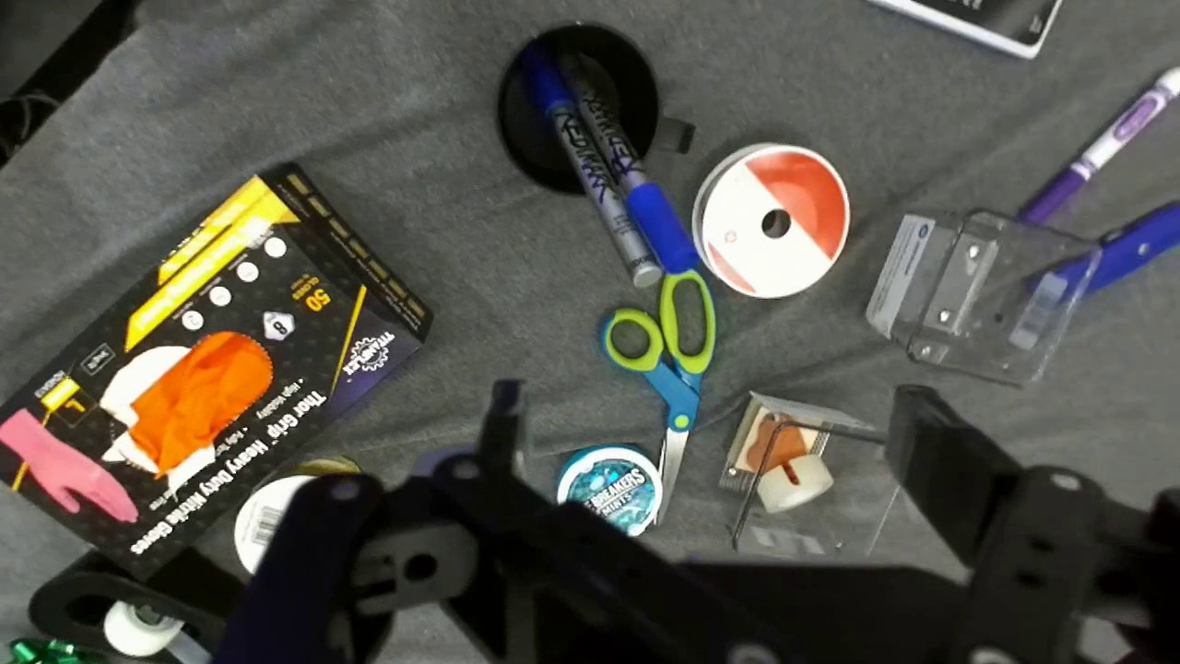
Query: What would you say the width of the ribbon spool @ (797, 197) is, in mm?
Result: 108mm
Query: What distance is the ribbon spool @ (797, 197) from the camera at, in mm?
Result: 451mm
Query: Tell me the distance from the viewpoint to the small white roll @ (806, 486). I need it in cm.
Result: 49.1cm
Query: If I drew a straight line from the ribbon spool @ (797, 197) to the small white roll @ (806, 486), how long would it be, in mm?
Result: 206mm
